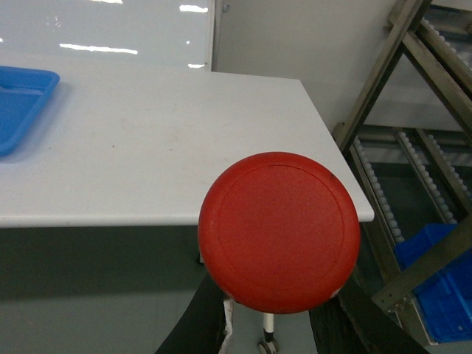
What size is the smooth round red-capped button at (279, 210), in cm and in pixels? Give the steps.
Real span ≈ 3.6 cm
Edges: (279, 152), (279, 313)
Apparent span = 313 - 152 = 161 px
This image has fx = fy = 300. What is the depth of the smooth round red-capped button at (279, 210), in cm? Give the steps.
Distance = focal length * real span / apparent span = 300 * 3.6 / 161 = 6.7 cm
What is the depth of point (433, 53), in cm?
95.1
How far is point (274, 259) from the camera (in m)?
0.06
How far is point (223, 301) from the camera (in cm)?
6.9
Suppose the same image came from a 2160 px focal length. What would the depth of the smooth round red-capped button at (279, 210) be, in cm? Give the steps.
Distance = focal length * real span / apparent span = 2160 * 3.6 / 161 = 48.3 cm
